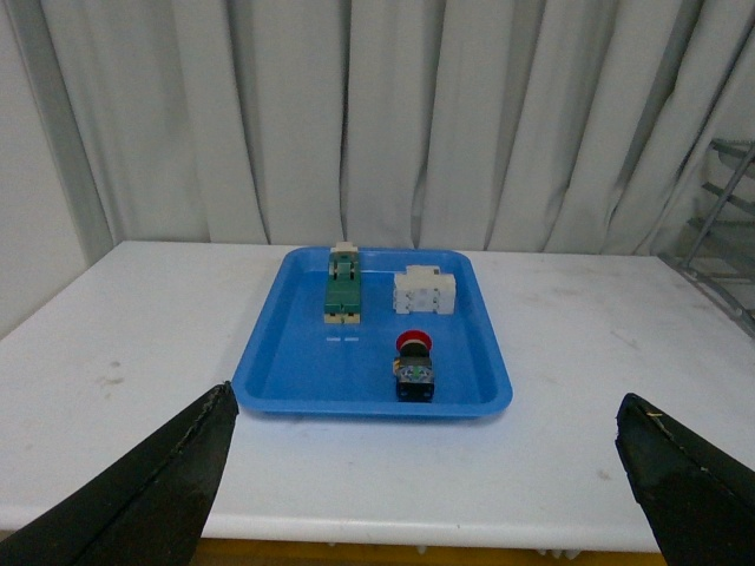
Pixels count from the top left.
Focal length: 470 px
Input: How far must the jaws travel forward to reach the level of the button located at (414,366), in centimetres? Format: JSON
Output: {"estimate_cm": 28.7}
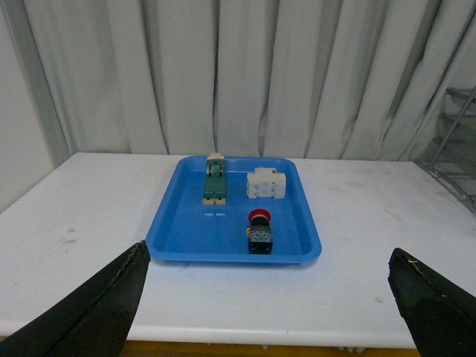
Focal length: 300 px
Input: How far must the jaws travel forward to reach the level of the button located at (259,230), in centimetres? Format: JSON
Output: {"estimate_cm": 28.8}
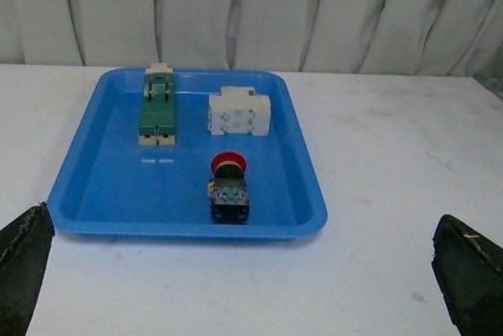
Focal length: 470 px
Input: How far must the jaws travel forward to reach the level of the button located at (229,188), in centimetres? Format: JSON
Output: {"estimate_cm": 28.6}
